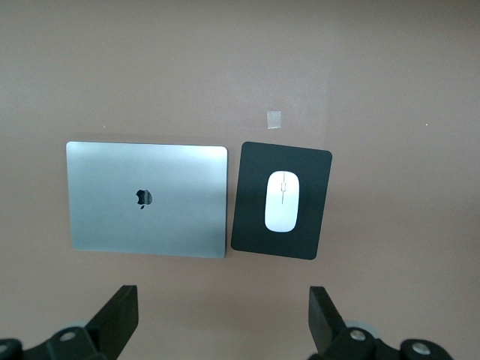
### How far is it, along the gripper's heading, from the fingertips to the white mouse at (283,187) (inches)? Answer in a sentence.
Only counting the approach direction, the white mouse at (283,187) is forward of the fingertip plane by 15 in.

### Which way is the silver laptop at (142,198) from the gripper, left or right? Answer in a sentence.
The lateral correction needed for the silver laptop at (142,198) is to the left.

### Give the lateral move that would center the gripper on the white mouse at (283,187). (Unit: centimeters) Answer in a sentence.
The left/right displacement of the white mouse at (283,187) relative to the tool tip is 9 cm right.

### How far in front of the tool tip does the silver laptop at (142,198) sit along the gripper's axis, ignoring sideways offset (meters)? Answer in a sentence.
Ignoring sideways offset, the silver laptop at (142,198) is ahead of the fingertips along the tool axis by 0.38 m.

